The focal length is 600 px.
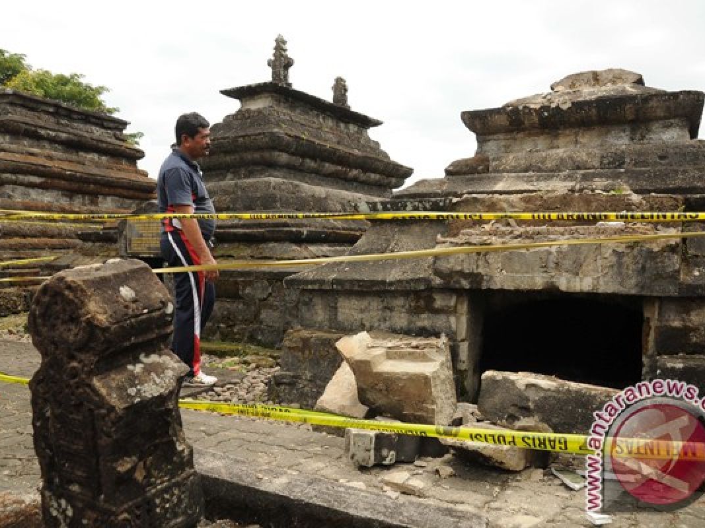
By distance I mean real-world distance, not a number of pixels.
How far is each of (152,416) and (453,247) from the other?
7.69 ft

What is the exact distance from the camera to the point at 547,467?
3086 mm

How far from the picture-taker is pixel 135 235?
7016 millimetres

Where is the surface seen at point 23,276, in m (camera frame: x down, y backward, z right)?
(0.19, -9.09, -5.02)

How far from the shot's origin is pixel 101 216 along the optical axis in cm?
616

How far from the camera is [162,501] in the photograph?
6.74ft

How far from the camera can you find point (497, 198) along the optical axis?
4264 mm

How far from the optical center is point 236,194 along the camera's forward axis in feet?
24.7

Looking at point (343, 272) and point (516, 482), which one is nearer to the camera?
point (516, 482)

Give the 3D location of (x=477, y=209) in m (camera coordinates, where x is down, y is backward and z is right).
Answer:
(-0.39, -4.31, 0.89)

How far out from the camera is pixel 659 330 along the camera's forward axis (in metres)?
3.52

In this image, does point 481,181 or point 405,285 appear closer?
point 405,285

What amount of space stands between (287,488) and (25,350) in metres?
5.10

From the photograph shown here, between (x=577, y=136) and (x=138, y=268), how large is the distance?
4452 millimetres

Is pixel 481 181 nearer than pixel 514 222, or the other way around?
pixel 514 222

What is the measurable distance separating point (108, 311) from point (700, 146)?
180 inches

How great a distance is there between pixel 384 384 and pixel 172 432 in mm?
1549

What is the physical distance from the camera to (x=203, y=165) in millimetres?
8169

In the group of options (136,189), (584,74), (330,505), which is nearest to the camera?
(330,505)

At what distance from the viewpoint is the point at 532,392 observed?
3.37 metres

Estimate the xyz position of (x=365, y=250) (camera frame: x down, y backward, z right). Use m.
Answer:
(-0.10, -4.56, 0.09)

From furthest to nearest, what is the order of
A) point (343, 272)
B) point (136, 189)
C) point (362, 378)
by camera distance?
point (136, 189)
point (343, 272)
point (362, 378)

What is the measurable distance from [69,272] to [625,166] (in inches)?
169
